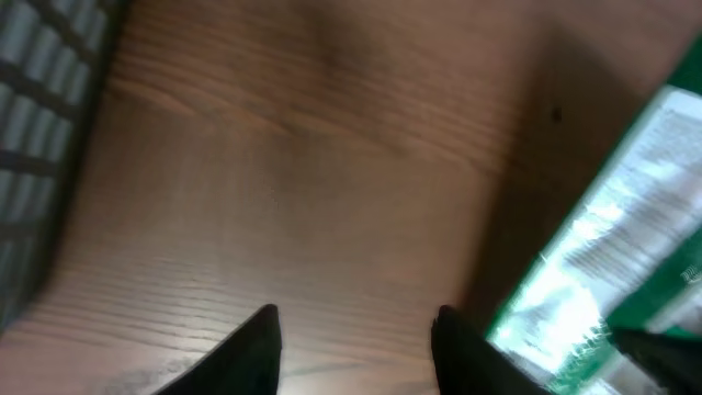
Input: Am I to the right of the green pack at <615, 273>, meaning I should slide left?
(A) Yes (B) No
Output: (B) No
Input: Would the hand remain short of the green pack at <615, 273> following a 6 cm forward move along its axis?
(A) Yes (B) No
Output: (A) Yes
